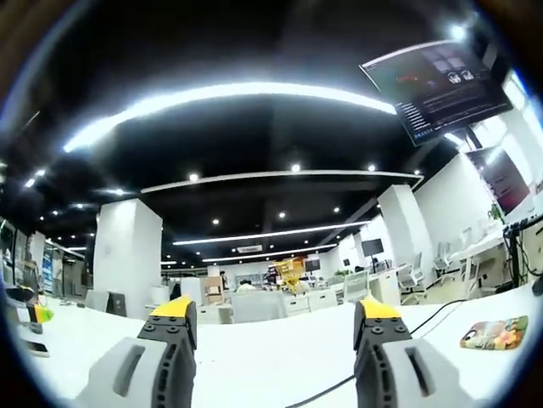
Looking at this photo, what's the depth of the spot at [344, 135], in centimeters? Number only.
258.2
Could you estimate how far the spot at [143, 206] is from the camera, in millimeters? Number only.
2715
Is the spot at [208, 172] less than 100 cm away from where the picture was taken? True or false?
False.
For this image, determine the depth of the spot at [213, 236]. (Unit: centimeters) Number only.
553.7
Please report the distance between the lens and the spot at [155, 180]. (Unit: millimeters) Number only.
2859
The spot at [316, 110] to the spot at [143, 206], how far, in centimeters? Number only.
333.3
